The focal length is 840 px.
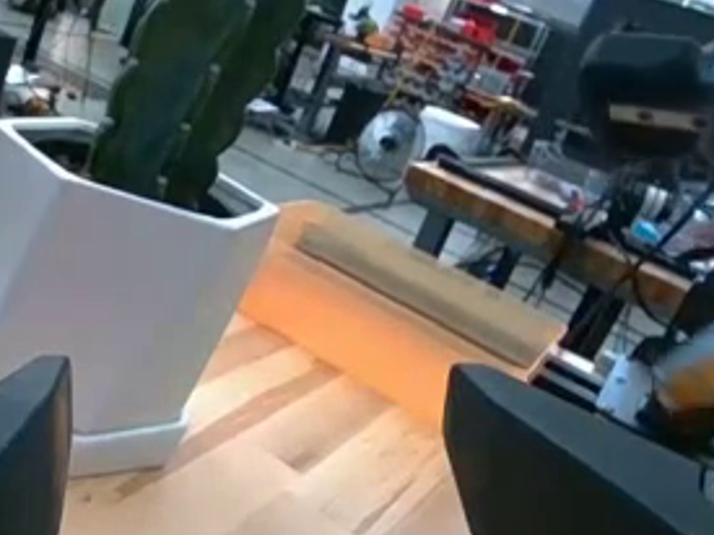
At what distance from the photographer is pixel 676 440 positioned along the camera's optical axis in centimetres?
73.9

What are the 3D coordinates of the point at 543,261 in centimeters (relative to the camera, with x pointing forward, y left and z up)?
(181.0, -36.9, 1.3)

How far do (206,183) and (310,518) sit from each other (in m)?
0.184

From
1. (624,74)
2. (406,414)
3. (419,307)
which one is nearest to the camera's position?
(624,74)

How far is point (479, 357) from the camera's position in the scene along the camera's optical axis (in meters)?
0.682

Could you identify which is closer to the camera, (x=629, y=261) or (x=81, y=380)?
(x=81, y=380)

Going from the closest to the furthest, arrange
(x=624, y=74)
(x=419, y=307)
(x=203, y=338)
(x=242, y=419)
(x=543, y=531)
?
(x=543, y=531), (x=624, y=74), (x=203, y=338), (x=242, y=419), (x=419, y=307)

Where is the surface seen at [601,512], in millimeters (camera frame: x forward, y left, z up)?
(79, -21, -22)

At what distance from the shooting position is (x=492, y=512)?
9.9 cm

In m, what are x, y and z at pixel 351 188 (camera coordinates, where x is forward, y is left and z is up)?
(4.402, 0.043, 0.407)

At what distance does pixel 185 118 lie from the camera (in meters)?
0.364

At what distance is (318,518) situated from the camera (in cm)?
44.6

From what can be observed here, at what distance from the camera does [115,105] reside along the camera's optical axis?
0.366 m

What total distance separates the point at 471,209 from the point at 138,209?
1.516 meters

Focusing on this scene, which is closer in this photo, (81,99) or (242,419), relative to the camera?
(242,419)

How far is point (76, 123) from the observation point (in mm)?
379

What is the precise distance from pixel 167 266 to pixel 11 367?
9.2cm

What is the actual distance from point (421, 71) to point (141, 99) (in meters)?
4.764

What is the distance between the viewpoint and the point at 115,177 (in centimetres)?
36.9

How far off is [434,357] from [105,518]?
30.7 centimetres

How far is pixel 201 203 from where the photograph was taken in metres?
0.417

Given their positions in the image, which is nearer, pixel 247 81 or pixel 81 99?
pixel 247 81

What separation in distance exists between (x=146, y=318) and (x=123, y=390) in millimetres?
41
